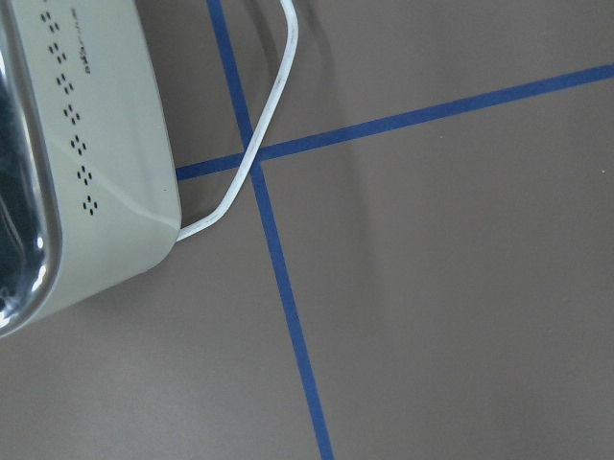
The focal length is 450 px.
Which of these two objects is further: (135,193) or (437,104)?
(437,104)

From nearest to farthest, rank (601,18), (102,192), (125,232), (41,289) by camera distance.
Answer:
(41,289) < (102,192) < (125,232) < (601,18)

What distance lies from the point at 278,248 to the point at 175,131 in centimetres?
11.8

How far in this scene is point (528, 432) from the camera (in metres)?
0.352

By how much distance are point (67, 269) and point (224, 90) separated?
0.198 m

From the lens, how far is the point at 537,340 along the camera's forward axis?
0.344 metres

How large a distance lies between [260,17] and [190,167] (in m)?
0.122

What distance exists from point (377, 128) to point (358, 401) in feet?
0.699

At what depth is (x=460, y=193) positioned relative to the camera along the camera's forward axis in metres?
0.335

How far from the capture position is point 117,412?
362mm

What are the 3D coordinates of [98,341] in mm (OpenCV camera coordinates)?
(-167, 88, 356)

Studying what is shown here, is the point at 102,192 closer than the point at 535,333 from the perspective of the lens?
Yes

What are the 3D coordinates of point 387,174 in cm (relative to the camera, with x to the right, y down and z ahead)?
(6.0, -4.3, 33.5)

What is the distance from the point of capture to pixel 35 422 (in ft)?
1.197

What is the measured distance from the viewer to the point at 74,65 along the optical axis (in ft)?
0.660

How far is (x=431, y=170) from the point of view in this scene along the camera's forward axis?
1.095 ft

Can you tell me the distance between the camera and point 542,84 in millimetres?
325
